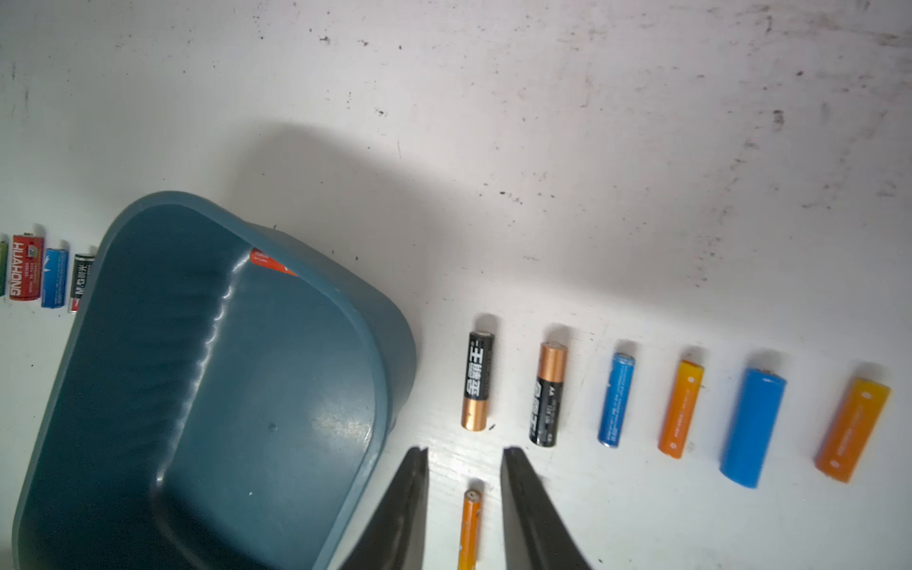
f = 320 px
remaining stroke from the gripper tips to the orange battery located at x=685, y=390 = 0.053 m
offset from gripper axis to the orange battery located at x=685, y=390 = 0.107 m right / 0.022 m down
